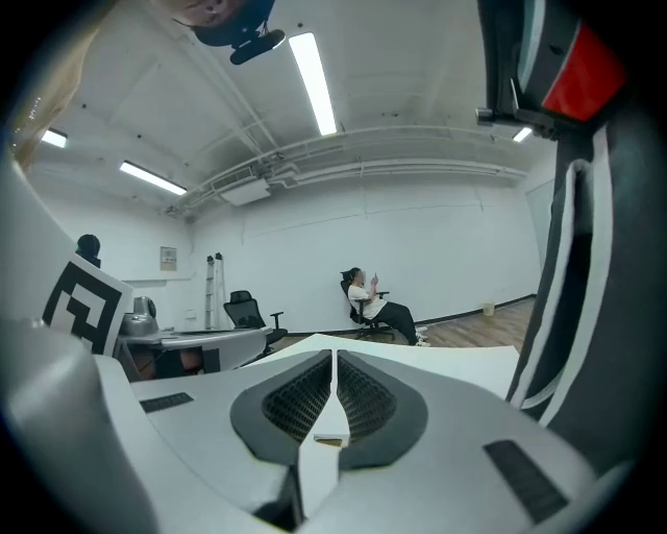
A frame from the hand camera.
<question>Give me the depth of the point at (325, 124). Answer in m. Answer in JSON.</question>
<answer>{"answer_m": 1.40}</answer>
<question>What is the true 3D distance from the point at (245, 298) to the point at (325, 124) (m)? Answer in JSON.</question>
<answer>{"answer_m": 2.49}</answer>
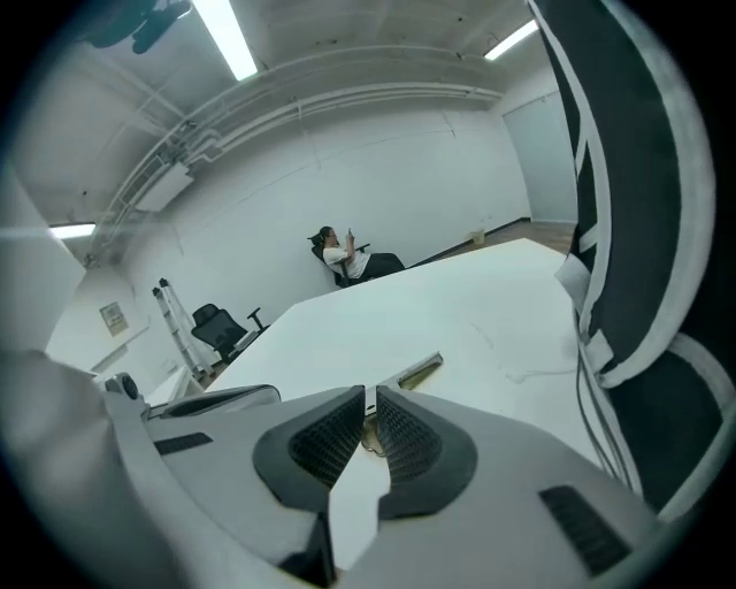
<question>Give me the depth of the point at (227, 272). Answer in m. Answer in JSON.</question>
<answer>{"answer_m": 2.20}</answer>
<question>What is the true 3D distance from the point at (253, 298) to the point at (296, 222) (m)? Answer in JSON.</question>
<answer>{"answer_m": 1.33}</answer>
